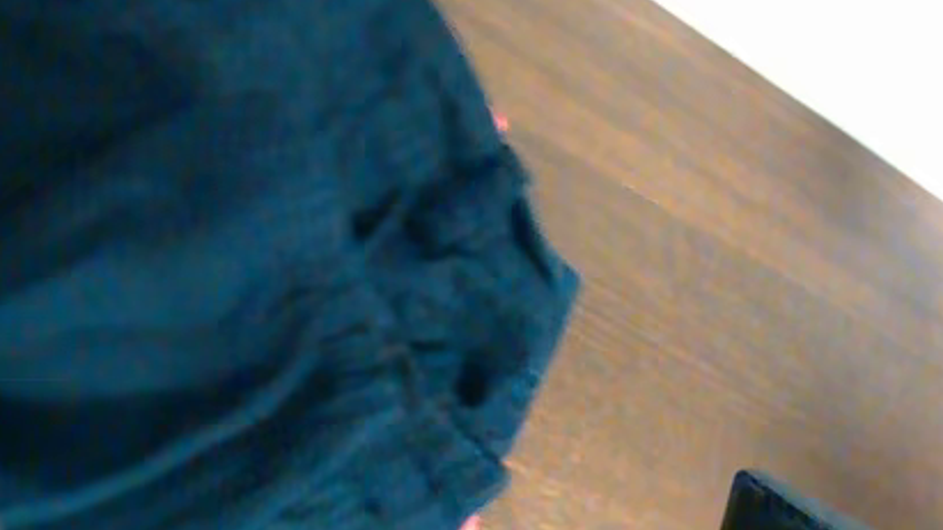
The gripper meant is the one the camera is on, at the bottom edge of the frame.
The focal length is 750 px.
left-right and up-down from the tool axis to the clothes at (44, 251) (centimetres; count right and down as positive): (-6.9, -0.2)
